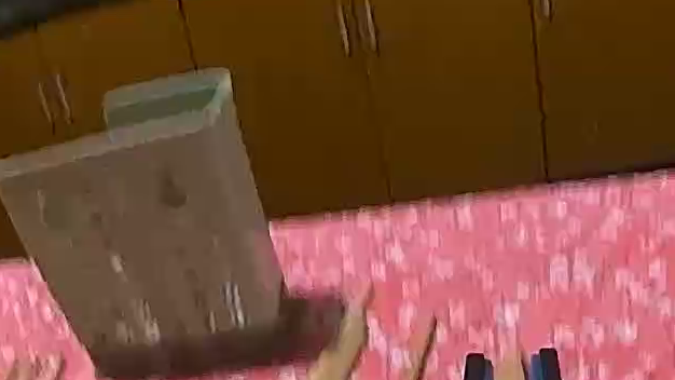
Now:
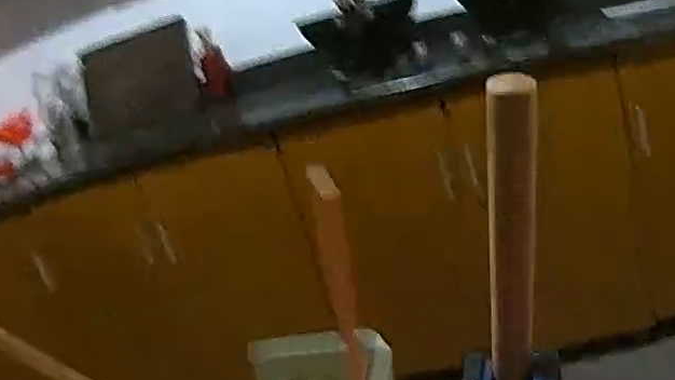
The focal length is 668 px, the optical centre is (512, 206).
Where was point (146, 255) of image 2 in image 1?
[43, 109]
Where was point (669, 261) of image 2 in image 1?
[565, 123]
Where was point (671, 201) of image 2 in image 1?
[570, 61]
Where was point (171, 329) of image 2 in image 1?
hidden
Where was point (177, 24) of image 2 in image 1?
out of view
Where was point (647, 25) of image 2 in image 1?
out of view
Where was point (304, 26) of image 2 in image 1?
out of view
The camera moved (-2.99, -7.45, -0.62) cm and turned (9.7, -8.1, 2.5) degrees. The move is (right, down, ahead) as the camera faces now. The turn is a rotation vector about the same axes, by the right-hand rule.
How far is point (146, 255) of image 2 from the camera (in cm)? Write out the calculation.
Match in image 1: (43, 109)
Lens distortion: too large to triangulate
Depth by eye ≈ 146.3 cm
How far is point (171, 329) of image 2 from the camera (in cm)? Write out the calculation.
Match in image 1: hidden, so can't triangulate
Depth by eye ≈ 153.5 cm
